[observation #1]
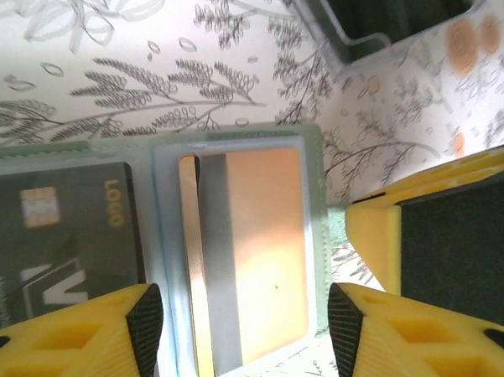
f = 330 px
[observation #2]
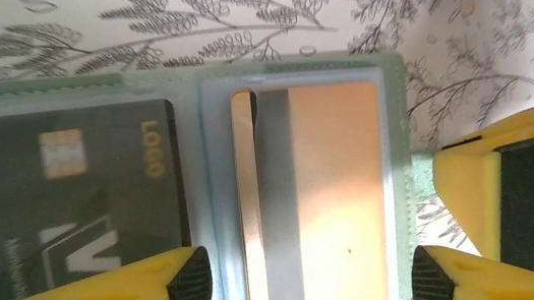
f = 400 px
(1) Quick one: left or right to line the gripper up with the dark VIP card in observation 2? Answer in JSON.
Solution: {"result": "left"}
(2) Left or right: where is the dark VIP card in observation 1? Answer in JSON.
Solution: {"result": "left"}
